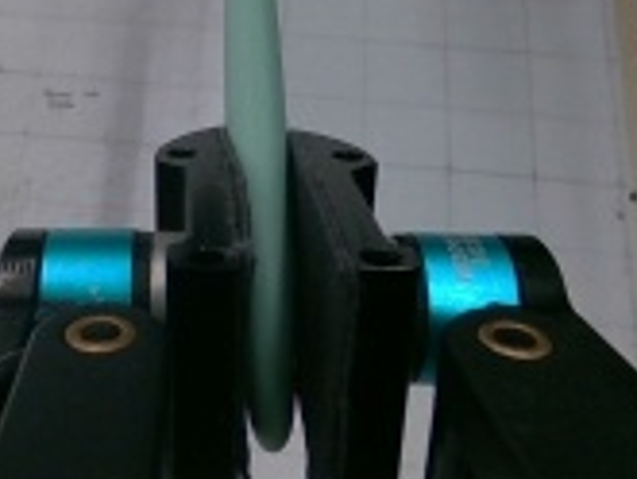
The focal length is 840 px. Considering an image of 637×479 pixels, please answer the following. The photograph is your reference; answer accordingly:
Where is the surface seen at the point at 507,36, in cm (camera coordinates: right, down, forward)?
(5.5, -6.1, 25.6)

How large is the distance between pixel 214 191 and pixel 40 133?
0.153 metres

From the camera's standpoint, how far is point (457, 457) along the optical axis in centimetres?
7.6

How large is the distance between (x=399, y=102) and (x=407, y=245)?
0.538ft

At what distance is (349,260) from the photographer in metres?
0.081

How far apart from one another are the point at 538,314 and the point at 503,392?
0.014m

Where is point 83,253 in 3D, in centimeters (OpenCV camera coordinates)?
(-2.4, 0.1, 8.3)

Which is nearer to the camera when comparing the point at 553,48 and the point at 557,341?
the point at 557,341

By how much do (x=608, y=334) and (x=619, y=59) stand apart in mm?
82

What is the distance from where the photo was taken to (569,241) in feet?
0.783

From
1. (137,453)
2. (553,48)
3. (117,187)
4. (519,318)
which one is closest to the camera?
(137,453)

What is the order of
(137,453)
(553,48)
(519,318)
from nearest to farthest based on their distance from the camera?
(137,453) → (519,318) → (553,48)

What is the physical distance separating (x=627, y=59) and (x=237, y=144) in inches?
7.44

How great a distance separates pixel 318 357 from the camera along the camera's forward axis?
8.8 cm

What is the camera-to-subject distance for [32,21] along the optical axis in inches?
9.38

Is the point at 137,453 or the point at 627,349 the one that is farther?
the point at 627,349

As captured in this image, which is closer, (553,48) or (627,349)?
(627,349)

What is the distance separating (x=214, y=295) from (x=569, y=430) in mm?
32

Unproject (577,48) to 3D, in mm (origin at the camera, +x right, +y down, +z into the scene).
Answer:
(75, -57, 258)

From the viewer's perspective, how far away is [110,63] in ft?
0.778

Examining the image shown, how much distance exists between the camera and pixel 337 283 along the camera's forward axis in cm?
8.2

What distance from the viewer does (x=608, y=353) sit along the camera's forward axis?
0.251ft

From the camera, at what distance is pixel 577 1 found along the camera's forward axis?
263 mm
